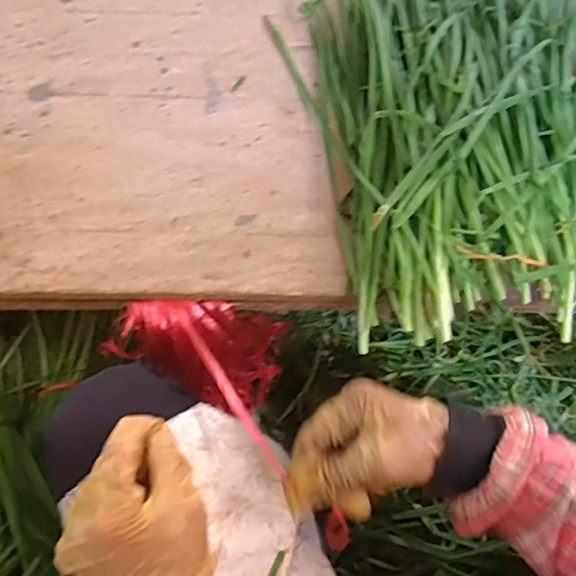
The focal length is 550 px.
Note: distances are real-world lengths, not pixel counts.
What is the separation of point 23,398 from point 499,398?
529mm

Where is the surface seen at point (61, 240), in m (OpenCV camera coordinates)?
(-0.186, -0.038, 0.472)

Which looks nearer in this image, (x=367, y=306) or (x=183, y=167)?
(x=367, y=306)

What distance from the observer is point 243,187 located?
490mm

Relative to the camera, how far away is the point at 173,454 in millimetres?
333

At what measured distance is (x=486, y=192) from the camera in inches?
16.25

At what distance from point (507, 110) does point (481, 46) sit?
0.083 meters

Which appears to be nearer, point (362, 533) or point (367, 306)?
point (367, 306)

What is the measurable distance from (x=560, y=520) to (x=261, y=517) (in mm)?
203

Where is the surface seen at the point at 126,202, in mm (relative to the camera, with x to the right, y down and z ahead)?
(-137, -72, 487)

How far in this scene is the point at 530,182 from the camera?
0.418m

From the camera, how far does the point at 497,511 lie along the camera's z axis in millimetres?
314

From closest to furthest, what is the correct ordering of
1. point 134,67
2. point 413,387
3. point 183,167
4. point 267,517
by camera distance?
1. point 267,517
2. point 183,167
3. point 134,67
4. point 413,387

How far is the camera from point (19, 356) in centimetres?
61.1

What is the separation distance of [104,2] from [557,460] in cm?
59.4

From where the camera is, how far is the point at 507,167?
0.431m

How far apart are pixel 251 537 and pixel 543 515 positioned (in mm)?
196

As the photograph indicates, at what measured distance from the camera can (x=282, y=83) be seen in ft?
1.765

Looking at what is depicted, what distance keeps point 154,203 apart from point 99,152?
7.6 centimetres

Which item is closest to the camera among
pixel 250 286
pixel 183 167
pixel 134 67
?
pixel 250 286

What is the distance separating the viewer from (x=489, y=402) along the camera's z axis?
617 millimetres

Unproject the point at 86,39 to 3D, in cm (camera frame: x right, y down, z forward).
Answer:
(-19.4, -24.0, 56.9)

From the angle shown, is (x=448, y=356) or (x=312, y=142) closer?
(x=312, y=142)
